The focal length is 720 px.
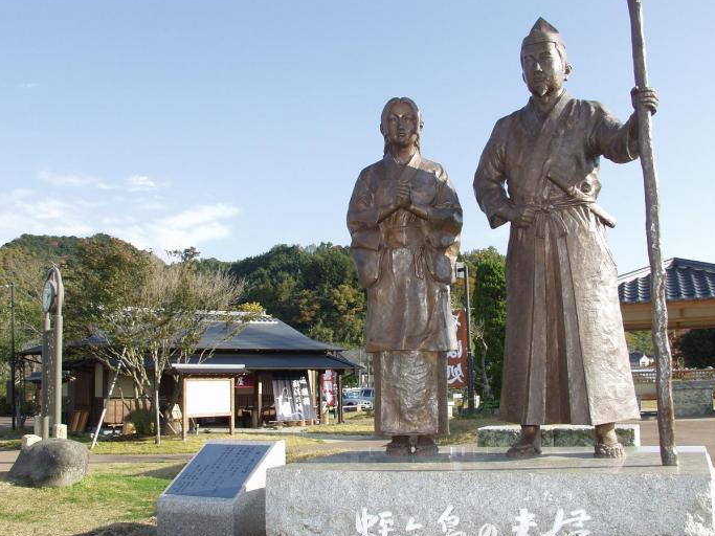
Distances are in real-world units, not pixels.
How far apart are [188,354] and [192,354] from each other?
1.21 meters

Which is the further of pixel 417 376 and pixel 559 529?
pixel 417 376

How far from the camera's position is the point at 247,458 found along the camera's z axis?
21.8 ft

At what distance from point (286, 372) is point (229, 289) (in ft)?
13.8

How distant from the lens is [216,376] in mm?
19213

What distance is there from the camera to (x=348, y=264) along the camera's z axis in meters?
53.6

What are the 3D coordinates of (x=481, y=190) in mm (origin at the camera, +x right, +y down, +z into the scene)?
(860, -543, 5029)

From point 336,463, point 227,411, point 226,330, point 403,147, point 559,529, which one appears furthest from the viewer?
point 226,330

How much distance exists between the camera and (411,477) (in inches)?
157

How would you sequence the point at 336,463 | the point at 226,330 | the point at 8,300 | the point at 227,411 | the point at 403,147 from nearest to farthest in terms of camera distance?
1. the point at 336,463
2. the point at 403,147
3. the point at 227,411
4. the point at 226,330
5. the point at 8,300

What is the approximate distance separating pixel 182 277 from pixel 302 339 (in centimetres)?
820

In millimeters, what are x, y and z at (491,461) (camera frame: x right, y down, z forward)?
(823, 1186, 4423)

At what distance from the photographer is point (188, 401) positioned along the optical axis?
693 inches

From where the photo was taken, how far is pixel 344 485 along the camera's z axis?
13.3ft

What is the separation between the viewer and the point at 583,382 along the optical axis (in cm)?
448

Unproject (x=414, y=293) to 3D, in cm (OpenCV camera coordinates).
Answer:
(40, 18, 512)

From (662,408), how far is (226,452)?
165 inches

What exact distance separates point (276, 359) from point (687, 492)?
2241 centimetres

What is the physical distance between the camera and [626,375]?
4.57m

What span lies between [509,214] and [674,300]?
1381 centimetres

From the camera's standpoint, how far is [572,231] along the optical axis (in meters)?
4.66

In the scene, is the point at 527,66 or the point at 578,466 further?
the point at 527,66

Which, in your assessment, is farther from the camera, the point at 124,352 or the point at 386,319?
the point at 124,352
